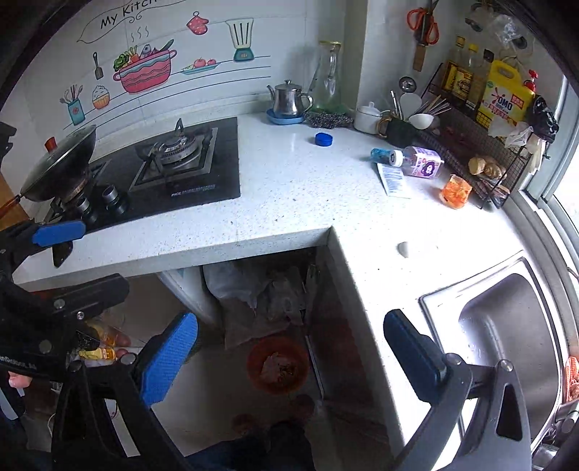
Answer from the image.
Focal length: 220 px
The spot at pixel (440, 120) sits 514 mm from the camera.
From the lens, the spot at pixel (305, 353) is about 766 mm away.
Taking depth into account, the spot at pixel (188, 392) and the spot at pixel (408, 299) are 1009 mm apart.
The spot at pixel (188, 392) sits 778 mm from the camera.
A straight line from the spot at pixel (277, 129) to the spot at pixel (440, 120) would be 540 mm long.
The scene depth at the spot at pixel (232, 131) is 529 mm.
The spot at pixel (269, 86) is at a depth of 548 mm.
Of the spot at pixel (408, 299) and the spot at pixel (277, 129), the one farther from the camera is the spot at pixel (277, 129).
